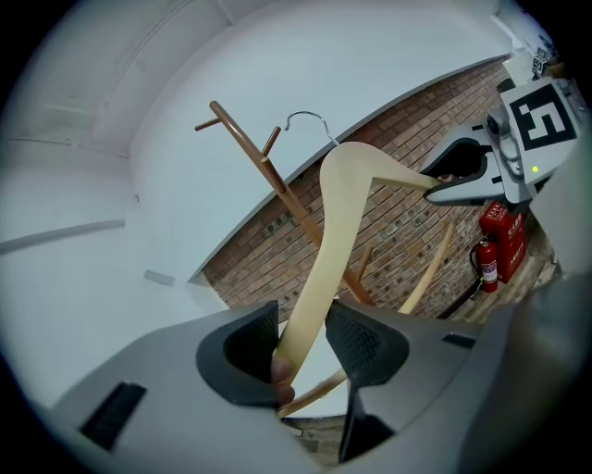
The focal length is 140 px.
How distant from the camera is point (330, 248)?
0.285 ft

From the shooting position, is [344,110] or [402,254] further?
[402,254]

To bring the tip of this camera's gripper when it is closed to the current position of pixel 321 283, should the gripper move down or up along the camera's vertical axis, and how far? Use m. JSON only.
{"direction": "up", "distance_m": 0.025}

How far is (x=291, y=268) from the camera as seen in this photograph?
2.649ft

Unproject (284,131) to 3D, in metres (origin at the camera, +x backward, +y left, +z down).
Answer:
(-0.554, 0.067, -0.478)

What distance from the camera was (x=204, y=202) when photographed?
2.276 ft

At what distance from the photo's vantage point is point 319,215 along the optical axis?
0.724 metres

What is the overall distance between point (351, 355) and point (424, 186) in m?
0.204

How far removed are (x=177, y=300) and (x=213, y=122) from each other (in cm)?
103.1

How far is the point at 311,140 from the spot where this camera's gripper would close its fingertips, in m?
0.645

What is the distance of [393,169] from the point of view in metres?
0.133

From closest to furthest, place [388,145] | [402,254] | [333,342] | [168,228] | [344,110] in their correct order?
[333,342]
[344,110]
[388,145]
[402,254]
[168,228]

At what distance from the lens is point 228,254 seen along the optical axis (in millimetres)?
879

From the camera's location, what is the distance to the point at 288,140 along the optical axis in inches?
22.03

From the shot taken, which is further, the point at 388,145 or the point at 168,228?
the point at 168,228

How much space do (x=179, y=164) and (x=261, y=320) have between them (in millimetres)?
1089

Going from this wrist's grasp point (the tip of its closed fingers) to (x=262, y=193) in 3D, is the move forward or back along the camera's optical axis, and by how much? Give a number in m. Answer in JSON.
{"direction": "forward", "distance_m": 0.516}

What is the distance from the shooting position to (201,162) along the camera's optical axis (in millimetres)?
653

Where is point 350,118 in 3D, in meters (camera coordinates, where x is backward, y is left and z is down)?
(-0.496, -0.228, -0.523)

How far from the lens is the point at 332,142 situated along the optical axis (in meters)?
0.555

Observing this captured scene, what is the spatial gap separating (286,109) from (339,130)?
0.276 m

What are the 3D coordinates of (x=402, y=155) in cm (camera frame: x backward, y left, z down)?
(-58.1, -55.3, -43.0)

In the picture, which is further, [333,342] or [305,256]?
[305,256]

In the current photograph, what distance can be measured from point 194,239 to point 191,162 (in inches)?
18.72

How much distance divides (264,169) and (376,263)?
0.723 meters

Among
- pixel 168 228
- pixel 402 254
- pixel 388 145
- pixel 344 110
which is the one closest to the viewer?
pixel 344 110

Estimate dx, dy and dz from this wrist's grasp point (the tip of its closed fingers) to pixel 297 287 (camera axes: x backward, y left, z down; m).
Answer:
(-0.714, 0.018, 0.265)
